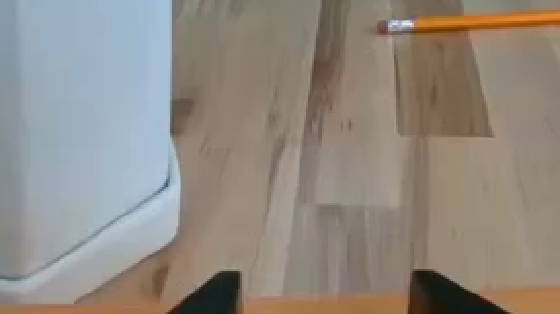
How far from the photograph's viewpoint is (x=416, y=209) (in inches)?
10.26

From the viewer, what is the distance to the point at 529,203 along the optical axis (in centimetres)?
26.1

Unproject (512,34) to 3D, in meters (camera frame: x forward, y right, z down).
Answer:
(0.369, 0.134, -0.070)

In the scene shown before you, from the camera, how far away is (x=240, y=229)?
254mm

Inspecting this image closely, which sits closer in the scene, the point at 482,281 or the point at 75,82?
the point at 75,82

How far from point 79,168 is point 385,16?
248 millimetres

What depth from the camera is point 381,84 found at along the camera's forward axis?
33.2cm

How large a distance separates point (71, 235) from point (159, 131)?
0.046 meters

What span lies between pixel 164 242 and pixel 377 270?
0.082m

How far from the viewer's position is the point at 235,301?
9.1 cm

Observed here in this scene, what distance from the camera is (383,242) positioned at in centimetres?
24.7

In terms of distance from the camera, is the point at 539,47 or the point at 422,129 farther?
the point at 539,47

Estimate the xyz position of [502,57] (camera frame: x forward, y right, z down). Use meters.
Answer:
(0.349, 0.121, -0.054)

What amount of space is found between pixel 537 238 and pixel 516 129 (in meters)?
0.070

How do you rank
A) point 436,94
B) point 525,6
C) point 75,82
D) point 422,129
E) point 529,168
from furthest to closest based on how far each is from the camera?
point 525,6, point 436,94, point 422,129, point 529,168, point 75,82

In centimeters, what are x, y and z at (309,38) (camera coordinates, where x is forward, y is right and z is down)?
(37.2, 1.7, -6.9)

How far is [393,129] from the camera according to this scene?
11.90 inches

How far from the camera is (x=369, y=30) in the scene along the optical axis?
0.376m

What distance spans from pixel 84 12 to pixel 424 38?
245mm

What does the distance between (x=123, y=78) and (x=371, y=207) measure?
11.8 cm

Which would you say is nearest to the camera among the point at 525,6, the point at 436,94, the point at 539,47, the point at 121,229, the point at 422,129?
the point at 121,229

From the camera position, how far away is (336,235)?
0.250 metres
